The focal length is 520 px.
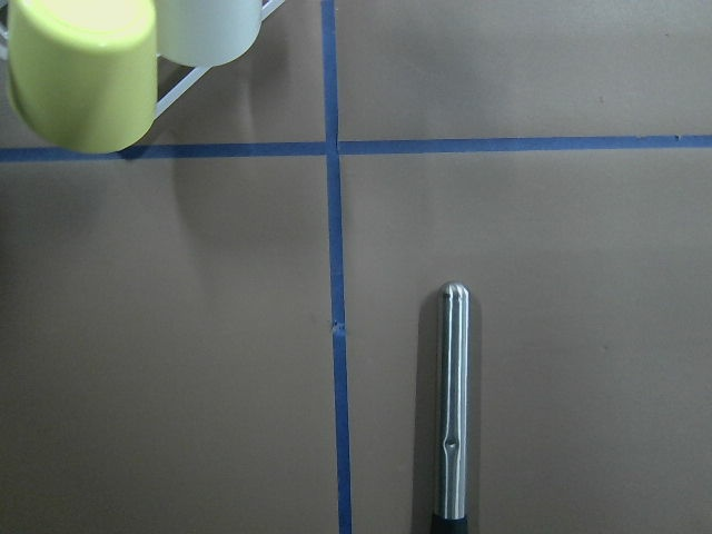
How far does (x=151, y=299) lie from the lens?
0.382 meters

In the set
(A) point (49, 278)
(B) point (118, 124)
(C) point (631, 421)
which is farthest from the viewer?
(C) point (631, 421)

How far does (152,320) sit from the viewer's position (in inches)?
15.05

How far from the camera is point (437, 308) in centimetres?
39.4

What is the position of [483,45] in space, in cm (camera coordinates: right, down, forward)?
(9.5, -16.9, 38.8)

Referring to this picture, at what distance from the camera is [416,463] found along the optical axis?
398 millimetres

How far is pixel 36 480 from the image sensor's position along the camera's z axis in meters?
0.382

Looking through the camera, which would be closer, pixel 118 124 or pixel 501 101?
pixel 118 124

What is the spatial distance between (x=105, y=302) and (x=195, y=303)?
0.065m

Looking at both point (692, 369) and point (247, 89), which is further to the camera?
point (692, 369)

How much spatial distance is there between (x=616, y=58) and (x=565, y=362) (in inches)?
9.30

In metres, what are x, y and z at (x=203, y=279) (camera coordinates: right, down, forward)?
(-0.114, 0.007, 0.383)

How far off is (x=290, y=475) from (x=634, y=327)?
289 millimetres

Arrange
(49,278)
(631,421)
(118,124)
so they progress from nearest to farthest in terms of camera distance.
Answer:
(118,124) → (49,278) → (631,421)

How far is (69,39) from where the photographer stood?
223mm

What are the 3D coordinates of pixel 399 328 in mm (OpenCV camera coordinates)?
(33, 45, 393)

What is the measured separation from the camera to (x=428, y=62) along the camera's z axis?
15.22 inches

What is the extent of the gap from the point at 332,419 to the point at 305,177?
0.603 feet

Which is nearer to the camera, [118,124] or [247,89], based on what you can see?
[118,124]

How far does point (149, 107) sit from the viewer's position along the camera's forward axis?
0.942 feet

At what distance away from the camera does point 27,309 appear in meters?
0.377

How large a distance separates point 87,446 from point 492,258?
1.096 ft

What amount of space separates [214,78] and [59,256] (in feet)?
0.564
